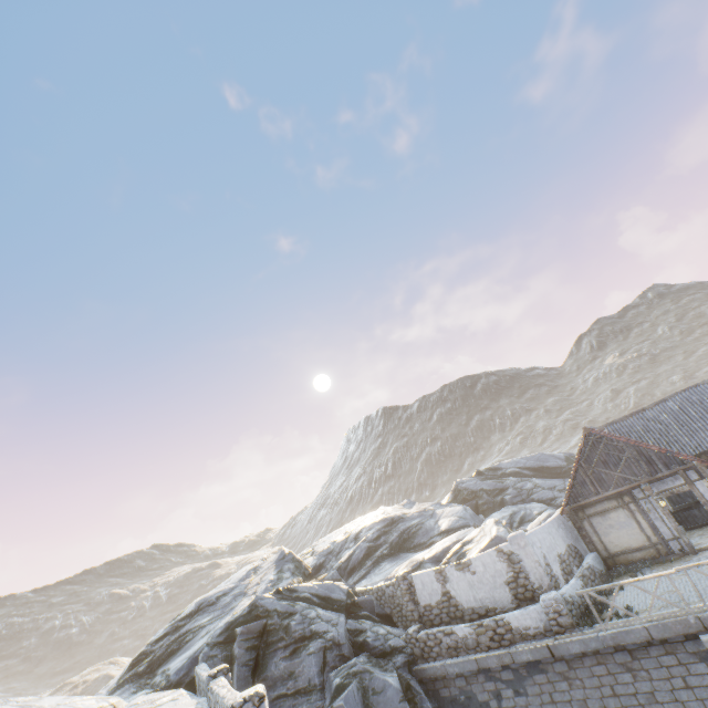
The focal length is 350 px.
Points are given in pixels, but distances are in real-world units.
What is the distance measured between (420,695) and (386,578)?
7822mm

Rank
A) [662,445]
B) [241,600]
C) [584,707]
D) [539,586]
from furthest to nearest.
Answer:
[241,600], [662,445], [539,586], [584,707]

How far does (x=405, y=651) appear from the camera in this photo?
15391 millimetres

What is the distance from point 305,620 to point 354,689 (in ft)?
11.7

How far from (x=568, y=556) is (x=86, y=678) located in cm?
8241

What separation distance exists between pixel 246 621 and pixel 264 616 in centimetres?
107

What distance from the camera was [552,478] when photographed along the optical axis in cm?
3469

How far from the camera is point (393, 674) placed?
14297mm

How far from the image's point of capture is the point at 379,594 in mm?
18562

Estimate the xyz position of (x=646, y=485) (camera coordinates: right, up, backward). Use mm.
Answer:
(12321, -5520, -14906)

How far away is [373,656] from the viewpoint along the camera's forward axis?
1513 centimetres

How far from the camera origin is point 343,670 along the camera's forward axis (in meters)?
14.1

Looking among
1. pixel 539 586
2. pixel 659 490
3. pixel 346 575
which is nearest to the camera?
pixel 539 586

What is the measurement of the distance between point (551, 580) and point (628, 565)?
476 cm

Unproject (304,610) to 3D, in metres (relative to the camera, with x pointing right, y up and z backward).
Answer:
(-2.33, -12.13, -16.77)

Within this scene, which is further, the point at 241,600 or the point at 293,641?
the point at 241,600

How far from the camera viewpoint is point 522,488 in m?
33.2

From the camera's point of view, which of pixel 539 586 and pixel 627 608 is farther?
pixel 539 586

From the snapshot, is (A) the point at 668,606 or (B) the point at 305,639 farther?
(B) the point at 305,639

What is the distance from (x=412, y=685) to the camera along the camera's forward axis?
558 inches

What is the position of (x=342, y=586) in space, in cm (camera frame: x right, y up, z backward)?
(-62, -1238, -1881)

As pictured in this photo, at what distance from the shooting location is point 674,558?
49.4 feet

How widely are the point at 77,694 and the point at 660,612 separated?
82.6 metres
